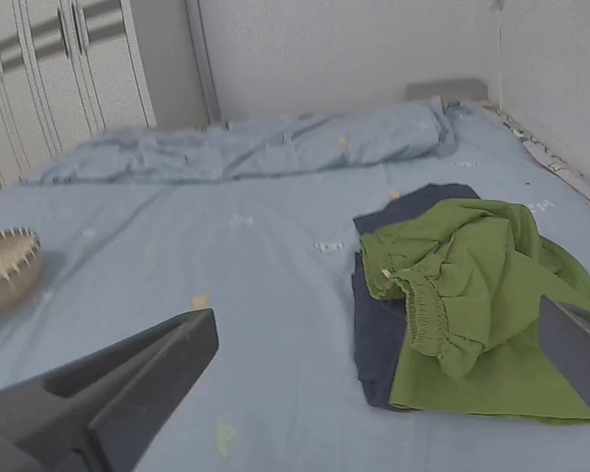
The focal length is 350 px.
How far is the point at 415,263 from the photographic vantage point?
0.45 meters

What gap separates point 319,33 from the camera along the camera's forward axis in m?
1.63

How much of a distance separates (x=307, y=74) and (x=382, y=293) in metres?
1.62

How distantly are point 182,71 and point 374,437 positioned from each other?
190.8cm

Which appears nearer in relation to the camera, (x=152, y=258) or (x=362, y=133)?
(x=152, y=258)

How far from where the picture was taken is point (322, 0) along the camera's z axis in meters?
1.53

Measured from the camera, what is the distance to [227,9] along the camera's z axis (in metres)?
1.67

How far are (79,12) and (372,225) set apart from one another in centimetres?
172.7

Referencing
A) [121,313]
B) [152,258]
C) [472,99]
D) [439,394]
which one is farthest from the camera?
[472,99]

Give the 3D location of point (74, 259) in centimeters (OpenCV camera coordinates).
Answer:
(-47.7, 7.1, 72.9)

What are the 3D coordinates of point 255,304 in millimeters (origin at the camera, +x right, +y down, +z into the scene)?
(-61, 104, 546)

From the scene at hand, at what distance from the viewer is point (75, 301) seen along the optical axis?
2.005ft

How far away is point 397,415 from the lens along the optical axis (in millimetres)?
353

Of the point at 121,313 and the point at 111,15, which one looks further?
the point at 111,15

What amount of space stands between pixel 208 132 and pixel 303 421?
3.745 ft

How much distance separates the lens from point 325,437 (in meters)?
0.35

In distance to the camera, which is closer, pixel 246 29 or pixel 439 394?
pixel 439 394

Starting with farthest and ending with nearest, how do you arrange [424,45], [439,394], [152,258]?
[424,45] > [152,258] > [439,394]

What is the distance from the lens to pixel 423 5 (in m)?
1.42

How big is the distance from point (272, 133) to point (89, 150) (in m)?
0.79

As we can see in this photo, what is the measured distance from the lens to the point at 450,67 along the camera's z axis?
5.147 ft

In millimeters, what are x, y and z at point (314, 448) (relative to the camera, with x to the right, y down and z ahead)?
(12, 218, 347)

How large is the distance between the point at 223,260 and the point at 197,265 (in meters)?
0.05
